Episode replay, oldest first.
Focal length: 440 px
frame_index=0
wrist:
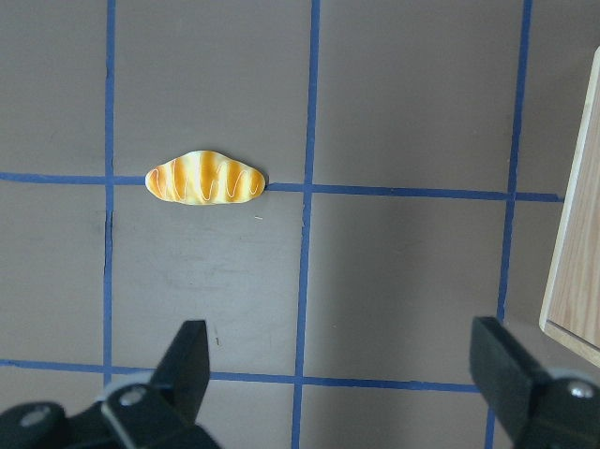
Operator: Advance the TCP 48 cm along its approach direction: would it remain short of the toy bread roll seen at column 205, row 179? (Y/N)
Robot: N
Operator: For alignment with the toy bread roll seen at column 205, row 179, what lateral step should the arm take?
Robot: 12.8 cm left
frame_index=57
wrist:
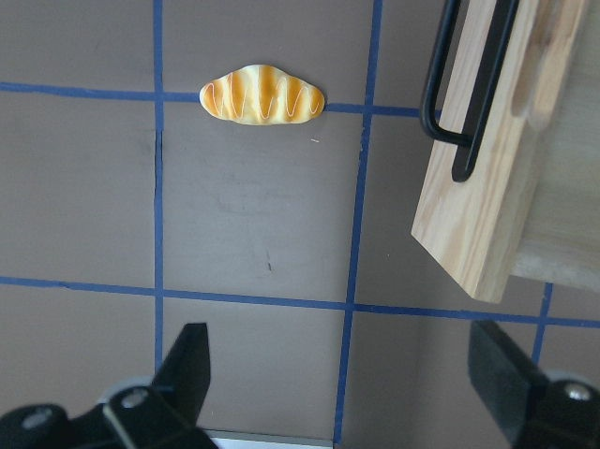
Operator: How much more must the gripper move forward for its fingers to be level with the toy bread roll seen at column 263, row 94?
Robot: 31.3 cm
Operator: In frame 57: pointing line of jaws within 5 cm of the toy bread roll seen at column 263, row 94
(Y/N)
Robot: N
